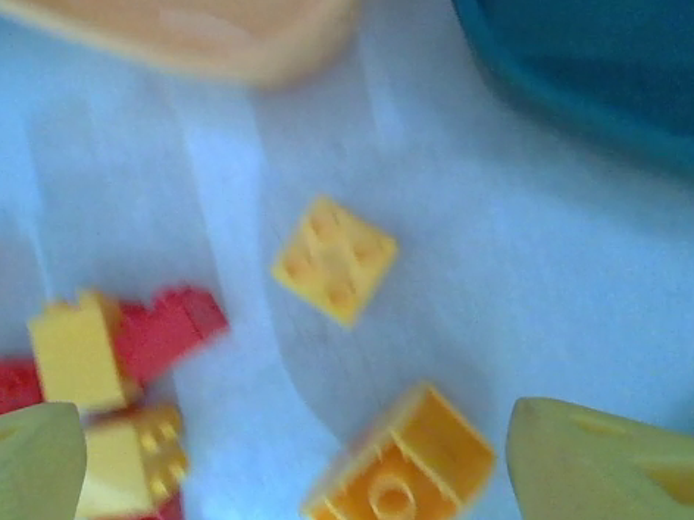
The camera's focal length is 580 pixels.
1. Suppose someone mistakenly exchanged the positions of the yellow lego at column 338, row 259 and the yellow brick at column 74, row 337. Would the yellow lego at column 338, row 259 end up on the right or left of the yellow brick at column 74, row 337 from this camera's view?
Left
2. If you cut the photo vertically between the yellow brick at column 74, row 337 and the yellow lego at column 338, row 259, would the yellow lego at column 338, row 259 be on the right-hand piece?
Yes
